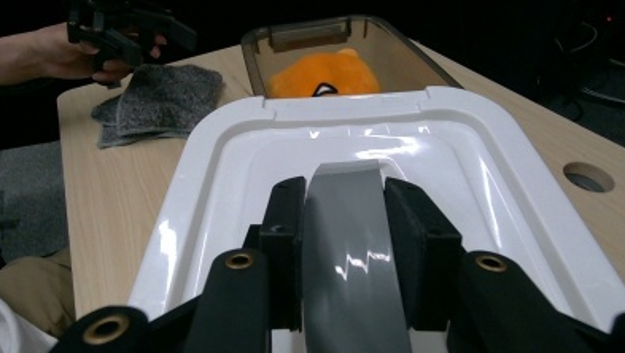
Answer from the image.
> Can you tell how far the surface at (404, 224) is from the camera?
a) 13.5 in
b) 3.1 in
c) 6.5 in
b) 3.1 in
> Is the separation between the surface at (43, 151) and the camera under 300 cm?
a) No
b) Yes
b) Yes
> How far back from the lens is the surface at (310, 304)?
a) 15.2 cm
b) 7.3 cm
b) 7.3 cm
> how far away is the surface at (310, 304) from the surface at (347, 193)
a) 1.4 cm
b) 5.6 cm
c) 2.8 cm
c) 2.8 cm
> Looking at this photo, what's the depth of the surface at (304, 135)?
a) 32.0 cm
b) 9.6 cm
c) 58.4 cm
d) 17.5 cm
d) 17.5 cm
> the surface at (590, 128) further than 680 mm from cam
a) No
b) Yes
b) Yes
